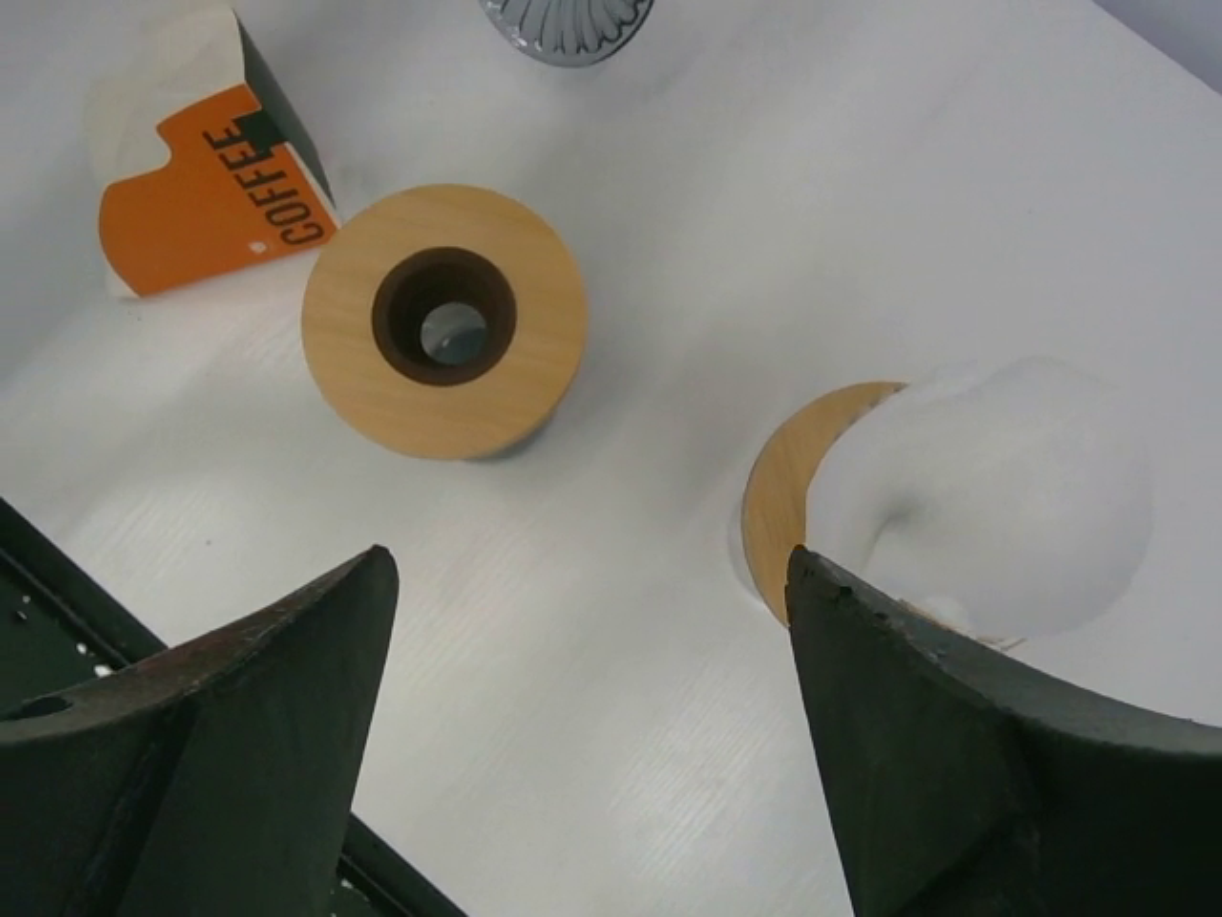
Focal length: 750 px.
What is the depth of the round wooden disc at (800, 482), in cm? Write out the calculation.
True span ≈ 9.2 cm
Endpoints: (752, 581), (848, 386)
Apparent span = √((848 − 752)² + (581 − 386)²) = 217 px
Distance from the camera = focal length × true span ÷ apparent span = 750 × 9.2 ÷ 217 = 31.8 cm
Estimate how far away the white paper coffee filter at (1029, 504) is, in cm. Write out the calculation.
True span ≈ 9.3 cm
Endpoints: (859, 420), (1143, 561)
Apparent span = √((1143 − 859)² + (561 − 420)²) = 317 px
Distance from the camera = focal length × true span ÷ apparent span = 750 × 9.3 ÷ 317 = 22.0 cm
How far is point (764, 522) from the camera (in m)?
0.306
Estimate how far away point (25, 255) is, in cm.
45.7
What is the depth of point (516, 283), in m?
0.316
